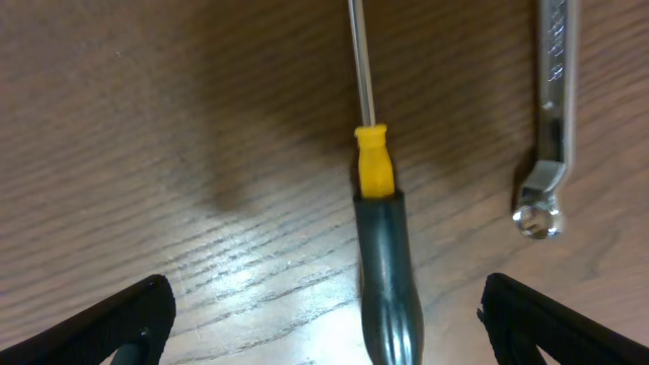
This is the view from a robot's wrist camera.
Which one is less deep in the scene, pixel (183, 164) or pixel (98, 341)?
I'd say pixel (98, 341).
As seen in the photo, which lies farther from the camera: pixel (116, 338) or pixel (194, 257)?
Pixel (194, 257) is the more distant one.
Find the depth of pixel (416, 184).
Approximately 12.3 cm.
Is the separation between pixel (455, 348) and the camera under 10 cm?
No.
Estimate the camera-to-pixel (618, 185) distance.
I'd estimate 12.4 cm.
